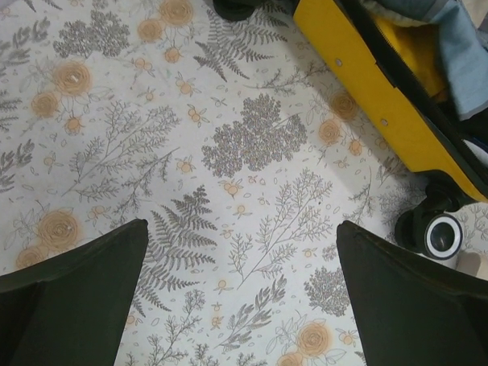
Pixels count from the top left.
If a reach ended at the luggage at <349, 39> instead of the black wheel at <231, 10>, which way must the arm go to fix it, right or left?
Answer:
left
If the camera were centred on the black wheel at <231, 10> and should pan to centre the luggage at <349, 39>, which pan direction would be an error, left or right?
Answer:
left
